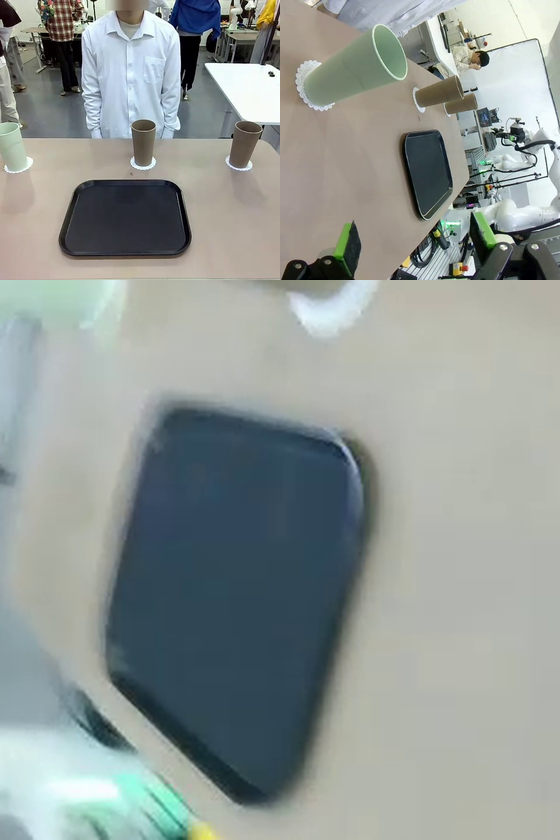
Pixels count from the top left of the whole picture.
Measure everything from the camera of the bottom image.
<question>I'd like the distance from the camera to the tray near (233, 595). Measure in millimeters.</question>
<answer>644</answer>
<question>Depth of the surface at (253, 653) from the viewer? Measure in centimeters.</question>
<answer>61.0</answer>
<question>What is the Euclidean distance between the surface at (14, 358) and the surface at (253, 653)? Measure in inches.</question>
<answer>150.6</answer>
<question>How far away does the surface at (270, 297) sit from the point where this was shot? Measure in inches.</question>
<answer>26.2</answer>
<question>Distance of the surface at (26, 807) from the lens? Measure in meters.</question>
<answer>1.012</answer>
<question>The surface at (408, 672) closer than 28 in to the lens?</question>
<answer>Yes</answer>
